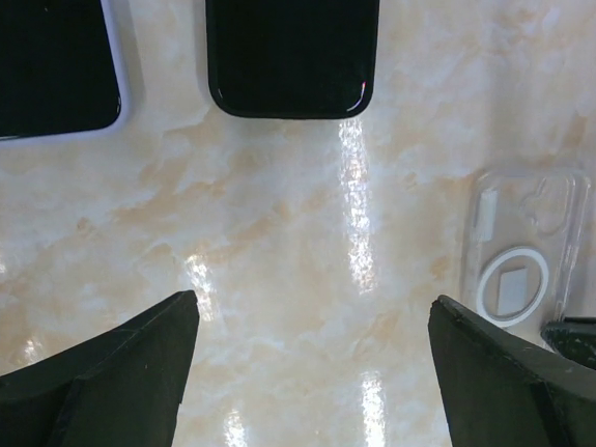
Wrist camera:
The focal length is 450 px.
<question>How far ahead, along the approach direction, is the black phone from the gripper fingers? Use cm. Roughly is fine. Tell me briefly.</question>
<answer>About 11 centimetres, forward only.</answer>
